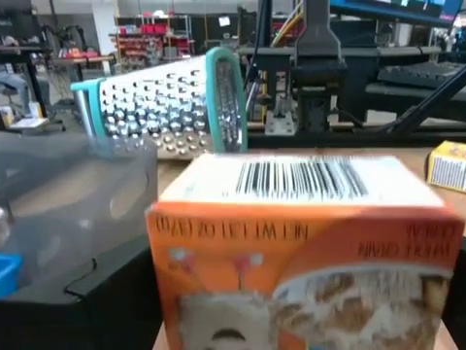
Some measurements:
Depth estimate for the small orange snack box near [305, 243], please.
71 mm.
